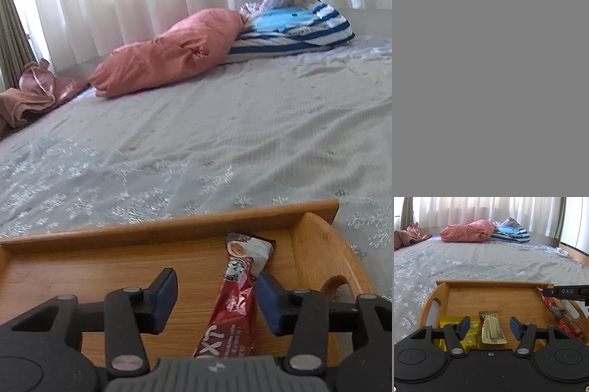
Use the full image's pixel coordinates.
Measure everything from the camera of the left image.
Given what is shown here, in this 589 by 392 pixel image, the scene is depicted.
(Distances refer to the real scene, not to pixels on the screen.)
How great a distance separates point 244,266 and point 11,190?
464 millimetres

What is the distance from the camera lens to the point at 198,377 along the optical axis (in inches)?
2.05

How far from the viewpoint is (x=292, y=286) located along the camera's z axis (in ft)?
0.621

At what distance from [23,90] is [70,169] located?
102.6 centimetres

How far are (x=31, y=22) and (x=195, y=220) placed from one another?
5.830 feet

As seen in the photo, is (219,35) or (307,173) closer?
(307,173)

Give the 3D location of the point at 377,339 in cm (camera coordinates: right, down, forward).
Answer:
(4.2, 3.4, 5.8)

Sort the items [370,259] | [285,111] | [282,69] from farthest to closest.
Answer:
[282,69] → [285,111] → [370,259]

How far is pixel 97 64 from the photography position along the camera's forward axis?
147.6 cm

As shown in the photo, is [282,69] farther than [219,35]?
No

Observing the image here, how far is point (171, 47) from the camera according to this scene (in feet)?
2.834

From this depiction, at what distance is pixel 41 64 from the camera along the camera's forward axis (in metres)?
1.368

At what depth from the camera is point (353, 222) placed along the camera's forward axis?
0.749 feet

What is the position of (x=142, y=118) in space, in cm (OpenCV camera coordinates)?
(-11.6, -16.4, 63.3)

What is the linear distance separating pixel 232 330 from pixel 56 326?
0.349 ft

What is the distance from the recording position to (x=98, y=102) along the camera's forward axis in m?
0.954

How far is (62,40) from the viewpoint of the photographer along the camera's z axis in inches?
56.24
